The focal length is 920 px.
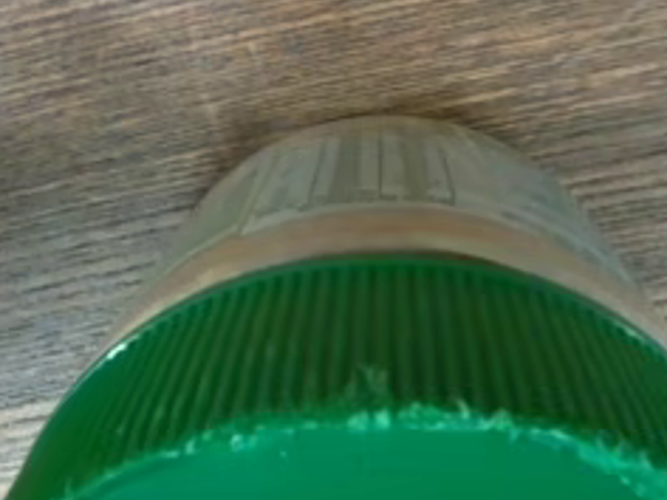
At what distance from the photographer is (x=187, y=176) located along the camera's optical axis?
133 mm

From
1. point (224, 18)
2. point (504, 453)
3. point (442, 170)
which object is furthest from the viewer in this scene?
point (224, 18)

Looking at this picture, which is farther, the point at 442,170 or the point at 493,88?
the point at 493,88

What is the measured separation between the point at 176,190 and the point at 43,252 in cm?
2.3

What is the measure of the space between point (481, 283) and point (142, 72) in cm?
7.4

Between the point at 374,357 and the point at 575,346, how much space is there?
0.016m

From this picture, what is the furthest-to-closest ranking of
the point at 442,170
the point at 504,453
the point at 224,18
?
the point at 224,18
the point at 442,170
the point at 504,453

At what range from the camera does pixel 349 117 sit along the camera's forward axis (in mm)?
129

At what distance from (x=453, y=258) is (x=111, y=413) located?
29 mm

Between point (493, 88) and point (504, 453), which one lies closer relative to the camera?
point (504, 453)

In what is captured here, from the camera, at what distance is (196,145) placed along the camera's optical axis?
13.1cm

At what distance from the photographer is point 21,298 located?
141 millimetres

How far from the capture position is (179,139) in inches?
5.17

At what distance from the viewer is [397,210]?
86 mm

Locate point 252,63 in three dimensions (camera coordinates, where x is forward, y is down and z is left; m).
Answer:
(0.127, -0.025, 0.011)

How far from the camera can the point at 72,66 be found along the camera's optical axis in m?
0.129

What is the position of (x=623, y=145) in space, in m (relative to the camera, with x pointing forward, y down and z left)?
(0.127, -0.015, -0.041)

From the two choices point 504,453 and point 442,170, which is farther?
point 442,170

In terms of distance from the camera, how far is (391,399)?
2.18 inches

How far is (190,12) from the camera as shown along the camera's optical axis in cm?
12.6

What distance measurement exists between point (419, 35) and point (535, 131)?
0.021 metres

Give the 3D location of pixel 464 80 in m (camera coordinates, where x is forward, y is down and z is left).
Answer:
(0.126, -0.023, -0.018)

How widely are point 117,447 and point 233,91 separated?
7.8cm
